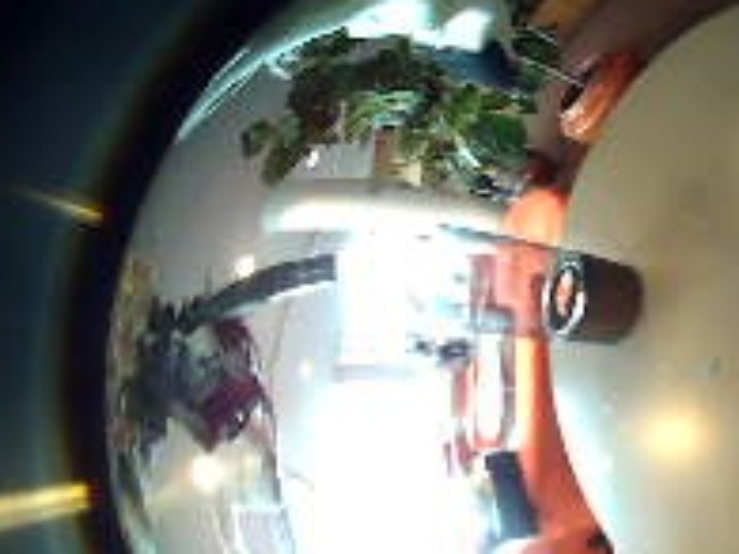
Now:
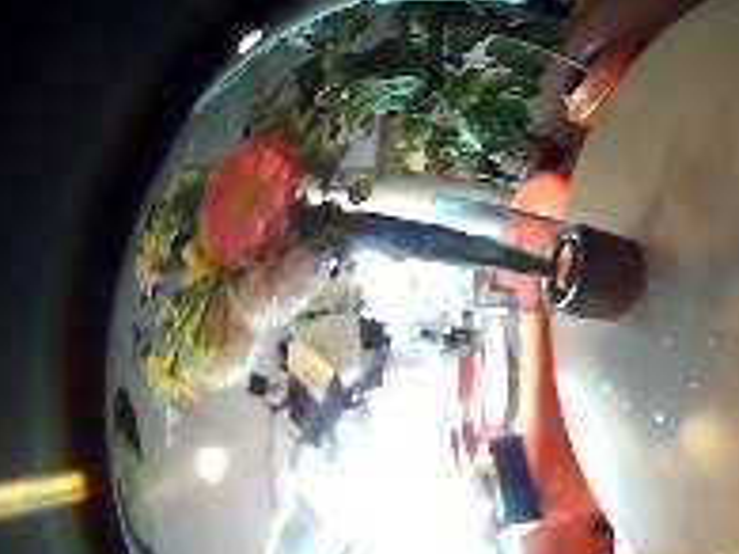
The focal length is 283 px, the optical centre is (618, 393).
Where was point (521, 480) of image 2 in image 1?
[517, 495]
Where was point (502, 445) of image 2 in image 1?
[498, 461]
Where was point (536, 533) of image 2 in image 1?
[533, 548]
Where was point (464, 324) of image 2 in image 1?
[458, 337]
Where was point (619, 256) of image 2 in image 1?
[619, 286]
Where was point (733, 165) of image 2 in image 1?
[729, 189]
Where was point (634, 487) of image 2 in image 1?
[634, 506]
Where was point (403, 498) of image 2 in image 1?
[398, 513]
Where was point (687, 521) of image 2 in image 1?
[688, 539]
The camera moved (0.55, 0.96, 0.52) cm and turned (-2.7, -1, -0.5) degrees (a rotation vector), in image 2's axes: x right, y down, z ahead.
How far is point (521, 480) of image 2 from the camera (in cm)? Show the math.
Same point in image 1: (517, 495)
Lens distortion: small
Without the rotation = (517, 495) rotated by (2.7, 1, 0.5) degrees = (523, 479)
Parallax in x = 523 - 521 = 2 px, too small to triangulate
Estimated depth ≈ 105.9 cm
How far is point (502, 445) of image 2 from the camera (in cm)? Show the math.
Same point in image 1: (498, 461)
Lens distortion: small
Without the rotation = (498, 461) rotated by (2.7, 1, 0.5) degrees = (504, 446)
Parallax in x = 504 - 502 = 2 px, too small to triangulate
Estimated depth ≈ 110.2 cm
